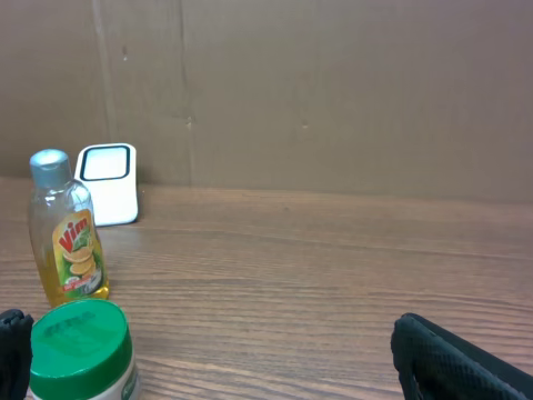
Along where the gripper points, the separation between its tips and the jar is 7.5 cm.
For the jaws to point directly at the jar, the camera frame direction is down.
